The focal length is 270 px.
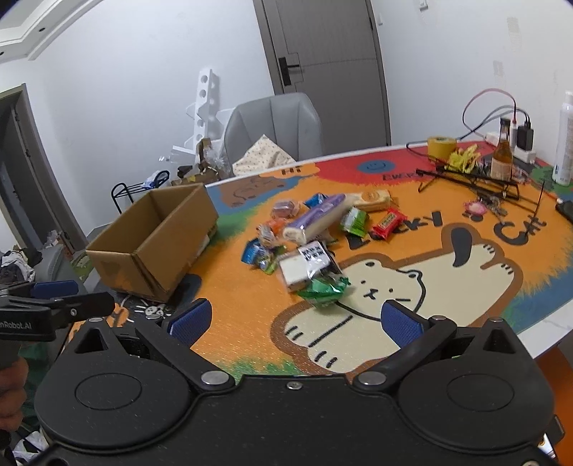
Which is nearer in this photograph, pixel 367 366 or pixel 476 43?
pixel 367 366

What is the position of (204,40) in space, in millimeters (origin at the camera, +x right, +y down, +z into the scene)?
(-693, -1507, 1572)

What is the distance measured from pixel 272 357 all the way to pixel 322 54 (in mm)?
2098

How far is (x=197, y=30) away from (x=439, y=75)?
68.53 inches

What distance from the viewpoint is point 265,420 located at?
0.044 m

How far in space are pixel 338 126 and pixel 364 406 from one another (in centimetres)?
223.1

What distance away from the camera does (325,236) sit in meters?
0.395

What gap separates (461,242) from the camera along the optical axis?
345 millimetres

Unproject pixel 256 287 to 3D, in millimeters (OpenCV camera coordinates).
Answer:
(-52, 71, 363)

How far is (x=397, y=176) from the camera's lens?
0.559 m

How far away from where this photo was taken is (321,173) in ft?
2.128

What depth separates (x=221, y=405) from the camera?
0.155 ft

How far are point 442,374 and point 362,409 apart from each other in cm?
2.3

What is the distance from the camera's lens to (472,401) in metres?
0.041

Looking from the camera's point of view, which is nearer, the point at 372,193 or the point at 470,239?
the point at 470,239

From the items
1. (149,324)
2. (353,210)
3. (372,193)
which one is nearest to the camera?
(149,324)

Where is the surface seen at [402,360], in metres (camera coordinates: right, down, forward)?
(0.029, 0.034, 0.063)

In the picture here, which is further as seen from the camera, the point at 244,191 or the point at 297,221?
the point at 244,191

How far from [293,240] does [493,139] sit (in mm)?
750

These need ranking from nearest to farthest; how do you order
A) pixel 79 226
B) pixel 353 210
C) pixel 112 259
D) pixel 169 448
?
pixel 169 448 → pixel 112 259 → pixel 353 210 → pixel 79 226

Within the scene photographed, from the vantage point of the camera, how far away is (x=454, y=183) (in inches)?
19.20

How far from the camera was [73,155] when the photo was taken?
196.6 cm

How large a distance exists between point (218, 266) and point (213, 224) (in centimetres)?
9.5
